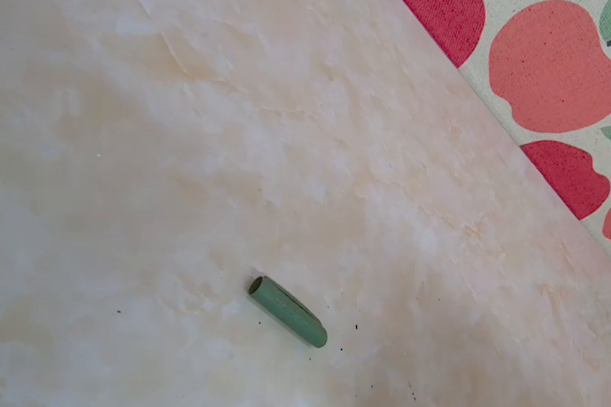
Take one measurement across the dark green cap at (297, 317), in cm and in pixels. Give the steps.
Physical size ~ 6.0 cm
Edge pixels: (251, 282), (327, 340)
Size in the image = sqrt((327 - 251)**2 + (340 - 282)**2) = 96 px
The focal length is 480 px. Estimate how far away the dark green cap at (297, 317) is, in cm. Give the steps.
Depth = focal length * physical size / size in the image = 480 * 6.0 / 96 = 30.0 cm
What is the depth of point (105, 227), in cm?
23.6
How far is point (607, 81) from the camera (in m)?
0.583
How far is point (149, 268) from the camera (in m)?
0.246
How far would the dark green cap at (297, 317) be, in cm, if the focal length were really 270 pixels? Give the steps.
Depth = focal length * physical size / size in the image = 270 * 6.0 / 96 = 16.9 cm
